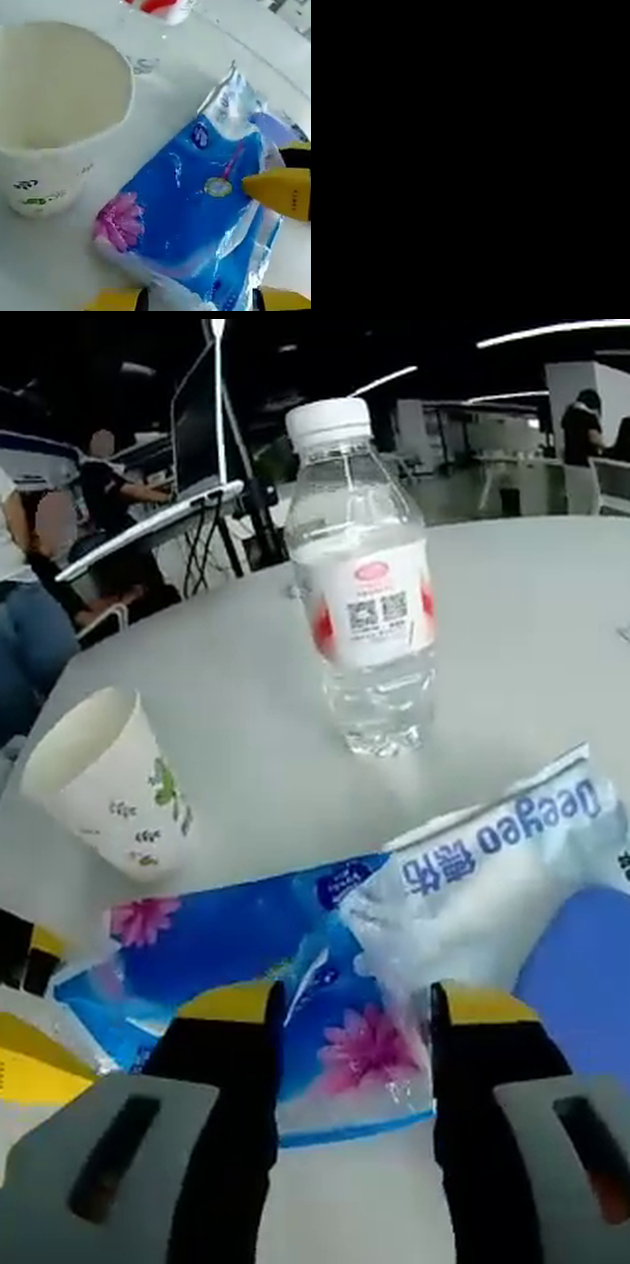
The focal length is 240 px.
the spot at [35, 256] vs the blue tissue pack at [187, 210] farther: the blue tissue pack at [187, 210]
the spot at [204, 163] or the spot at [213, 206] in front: the spot at [213, 206]
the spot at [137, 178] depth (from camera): 14.4cm
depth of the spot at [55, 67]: 9.9cm
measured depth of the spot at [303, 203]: 11.5cm
